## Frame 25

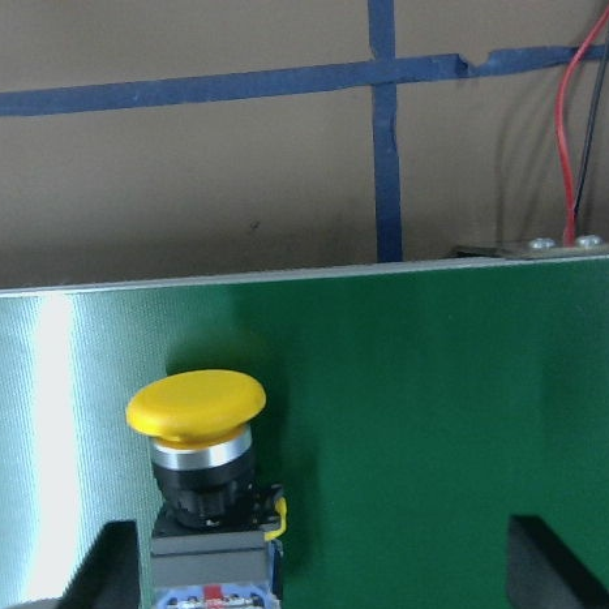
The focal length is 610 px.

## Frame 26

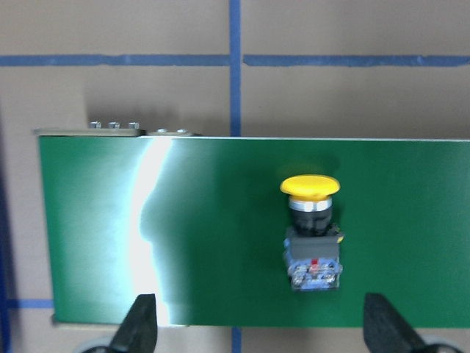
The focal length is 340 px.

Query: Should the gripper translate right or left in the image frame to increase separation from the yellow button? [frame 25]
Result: right
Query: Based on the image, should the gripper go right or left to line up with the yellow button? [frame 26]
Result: right
